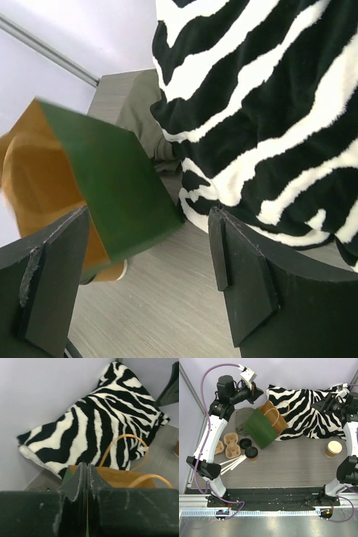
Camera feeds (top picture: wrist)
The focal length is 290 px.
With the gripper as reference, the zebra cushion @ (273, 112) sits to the right.
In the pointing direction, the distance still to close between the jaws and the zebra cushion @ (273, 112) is 14 centimeters.
